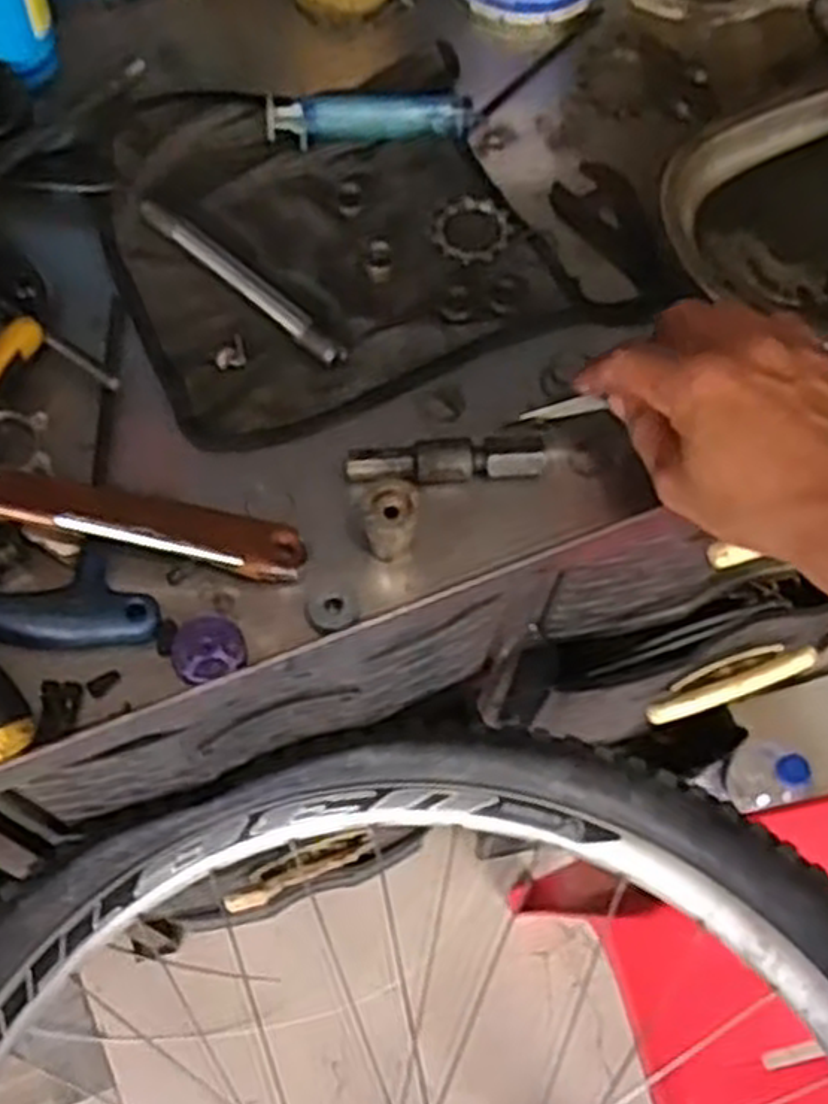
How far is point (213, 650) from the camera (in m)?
0.495
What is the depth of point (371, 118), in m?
0.593
